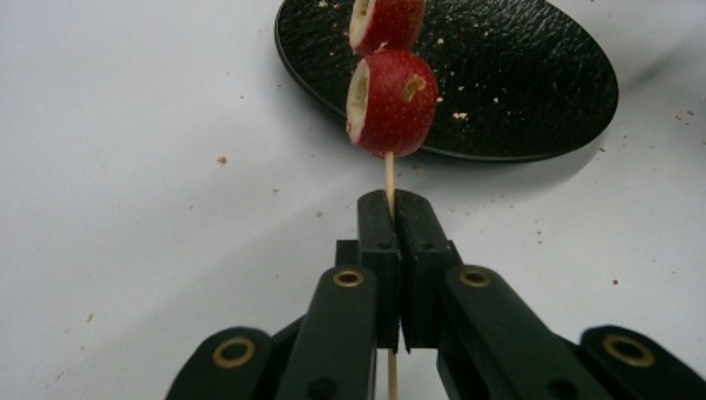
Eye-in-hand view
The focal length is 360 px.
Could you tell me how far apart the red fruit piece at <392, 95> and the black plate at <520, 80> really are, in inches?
6.5 in
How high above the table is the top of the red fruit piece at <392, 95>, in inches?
3.3 in
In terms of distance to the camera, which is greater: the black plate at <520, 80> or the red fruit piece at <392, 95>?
the black plate
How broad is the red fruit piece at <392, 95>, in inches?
1.1 in
